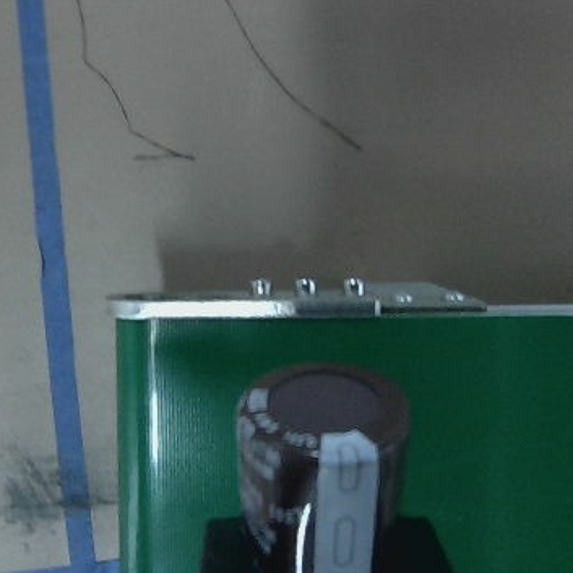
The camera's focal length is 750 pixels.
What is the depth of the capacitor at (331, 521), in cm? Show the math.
Physical size ≈ 2.7 cm
Edge pixels: (245, 521), (392, 521)
Size in the image = 392 − 245 = 147 px
Distance = focal length × physical size / size in the image = 750 × 2.7 / 147 = 13.8 cm
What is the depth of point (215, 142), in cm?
29.3
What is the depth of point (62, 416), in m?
0.30
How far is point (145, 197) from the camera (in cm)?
29.3
